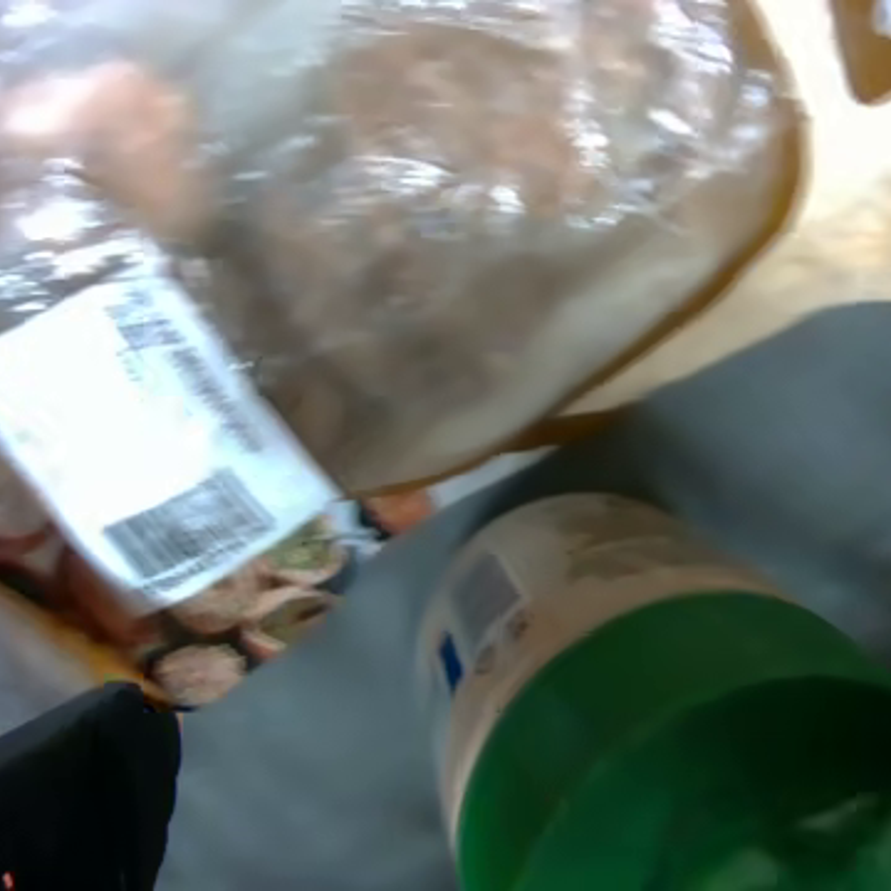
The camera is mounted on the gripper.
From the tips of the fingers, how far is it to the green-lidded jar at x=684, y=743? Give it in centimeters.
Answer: About 1.8cm straight-line.
